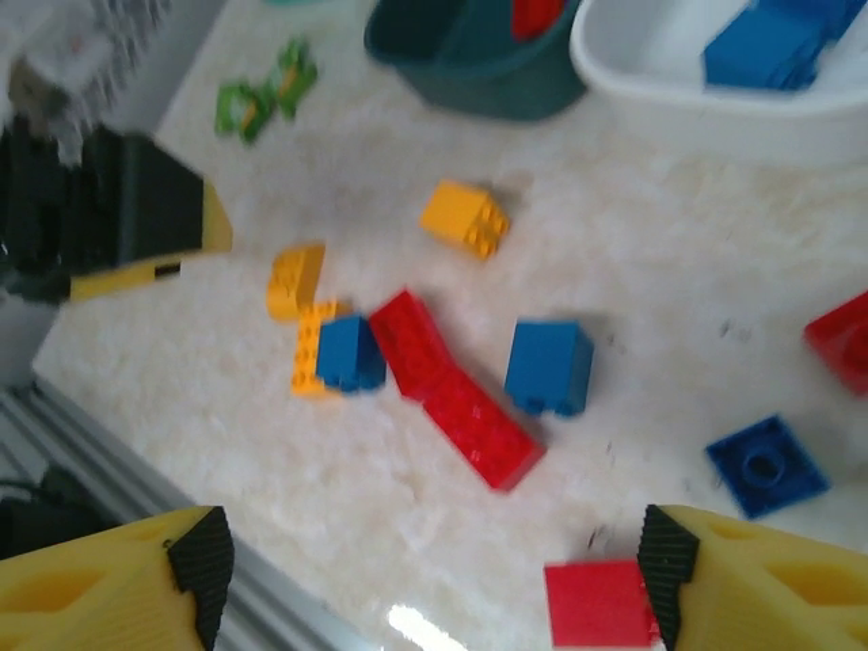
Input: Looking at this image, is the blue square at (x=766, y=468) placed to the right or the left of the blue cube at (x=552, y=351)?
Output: Right
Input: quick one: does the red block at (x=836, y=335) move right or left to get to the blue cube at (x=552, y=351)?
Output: Left
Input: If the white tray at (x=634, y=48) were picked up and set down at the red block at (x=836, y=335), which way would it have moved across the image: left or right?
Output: Right
